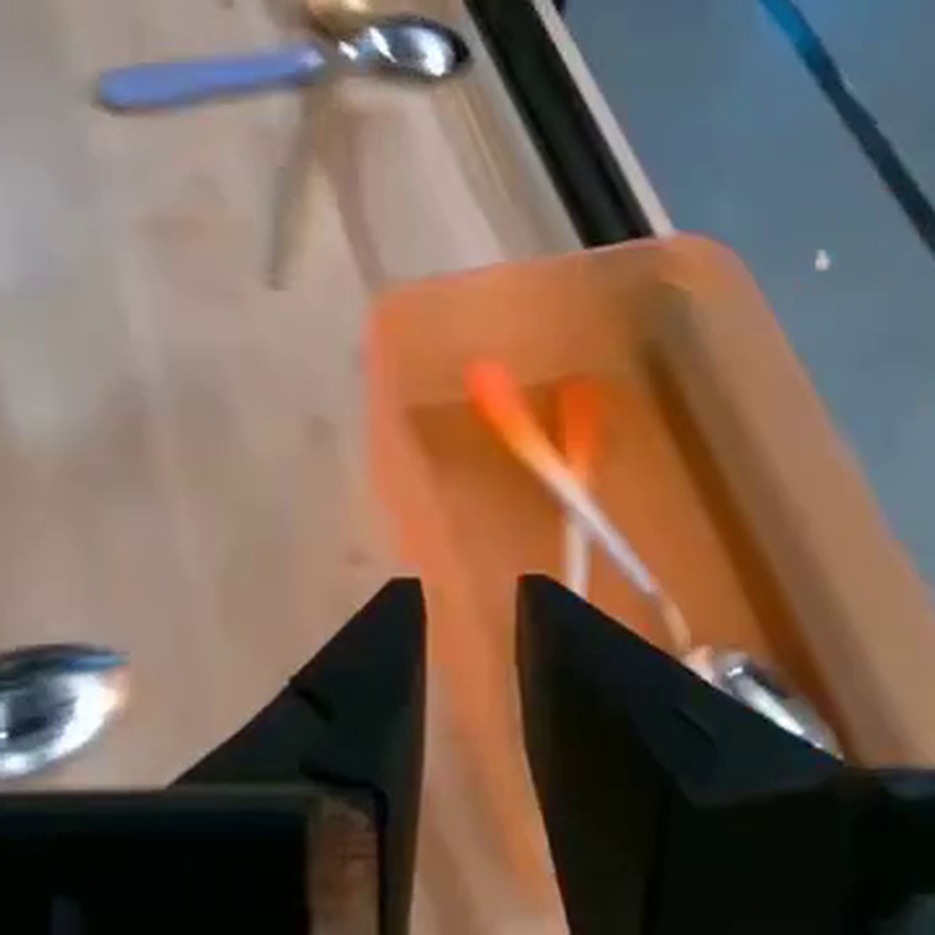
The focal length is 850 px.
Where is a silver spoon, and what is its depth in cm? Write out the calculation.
Pixel: (406, 50)
Opposite edges: (100, 79), (465, 44)
Size in the image = sqrt((465 - 100)^2 + (79 - 44)^2) = 367 px
Actual size ≈ 16.1 cm
Depth = focal length * actual size / size in the image = 850 * 16.1 / 367 = 37.3 cm
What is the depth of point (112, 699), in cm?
24.8
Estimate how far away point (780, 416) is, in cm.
26.1
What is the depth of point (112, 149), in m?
0.33
